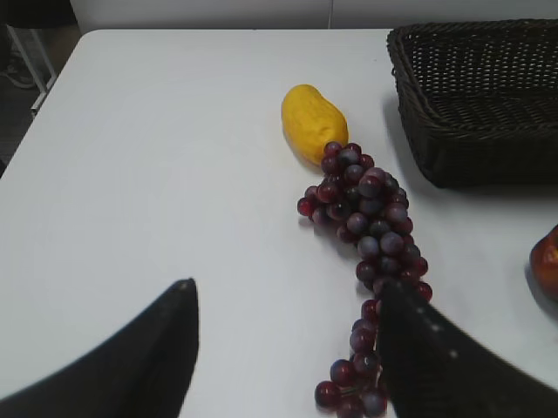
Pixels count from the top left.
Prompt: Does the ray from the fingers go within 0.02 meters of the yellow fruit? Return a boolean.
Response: false

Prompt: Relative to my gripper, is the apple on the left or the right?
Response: right

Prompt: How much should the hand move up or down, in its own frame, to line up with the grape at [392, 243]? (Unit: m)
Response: down: 0.079 meters

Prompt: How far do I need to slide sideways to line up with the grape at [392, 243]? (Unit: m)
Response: right: 0.084 meters

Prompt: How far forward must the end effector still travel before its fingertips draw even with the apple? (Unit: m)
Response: ~0.211 meters

